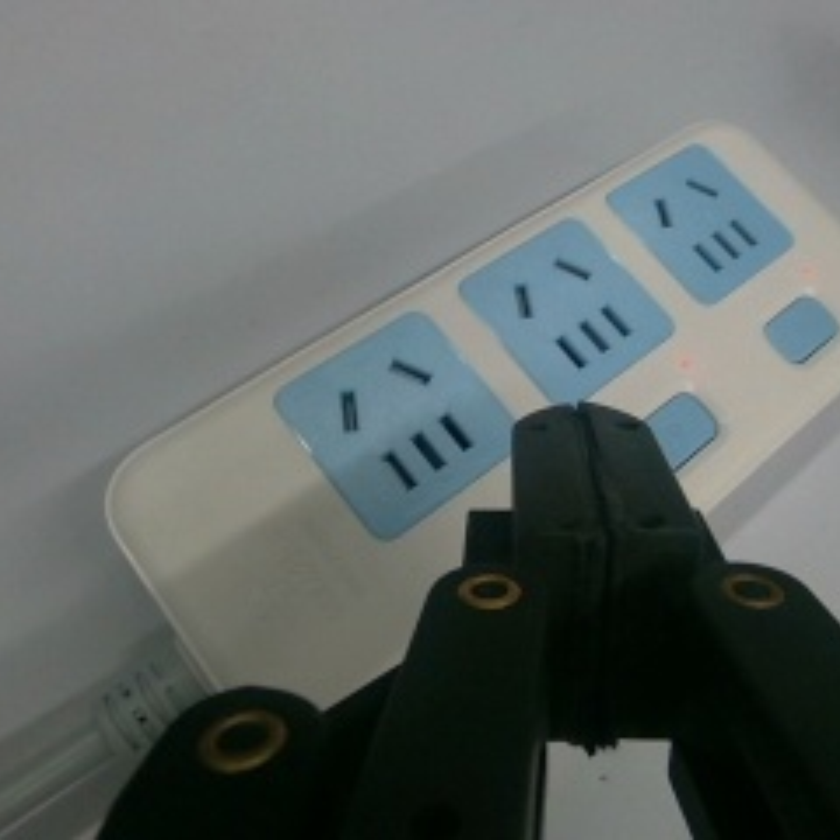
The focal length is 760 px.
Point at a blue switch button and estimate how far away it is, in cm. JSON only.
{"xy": [680, 428], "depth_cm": 15.0}
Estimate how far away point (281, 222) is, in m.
0.186
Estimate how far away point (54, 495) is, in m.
0.152
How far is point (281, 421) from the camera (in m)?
0.135
